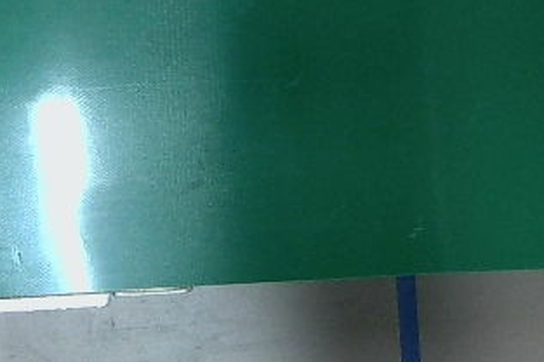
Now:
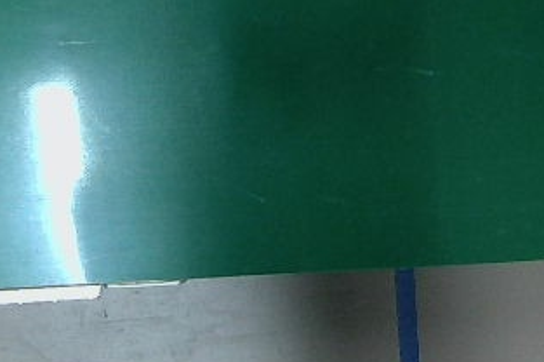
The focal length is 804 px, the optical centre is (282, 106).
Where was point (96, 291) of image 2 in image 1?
[104, 299]
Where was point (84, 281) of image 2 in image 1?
[92, 289]
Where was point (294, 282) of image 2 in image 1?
[296, 291]
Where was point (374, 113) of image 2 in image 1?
[376, 126]
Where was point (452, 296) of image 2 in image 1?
[453, 305]
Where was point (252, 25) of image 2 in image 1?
[257, 39]
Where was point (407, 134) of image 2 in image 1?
[408, 146]
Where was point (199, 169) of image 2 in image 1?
[205, 180]
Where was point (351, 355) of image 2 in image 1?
out of view
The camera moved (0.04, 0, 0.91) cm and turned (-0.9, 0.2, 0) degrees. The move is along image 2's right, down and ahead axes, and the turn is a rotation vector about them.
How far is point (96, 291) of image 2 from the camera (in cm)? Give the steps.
Match in image 1: (104, 299)
Lens distortion: small
Corrected for the turn = (104, 299) rotated by (0.9, -0.2, 0) degrees = (102, 286)
Disparity in x = 102 - 96 = 6 px, too small to triangulate
Estimated depth ≈ 33.5 cm
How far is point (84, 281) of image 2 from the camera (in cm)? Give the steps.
Match in image 1: (92, 289)
Lens distortion: small
Corrected for the turn = (92, 289) rotated by (0.9, -0.2, 0) degrees = (90, 276)
Disparity in x = 90 - 84 = 6 px, too small to triangulate
Estimated depth ≈ 33.0 cm
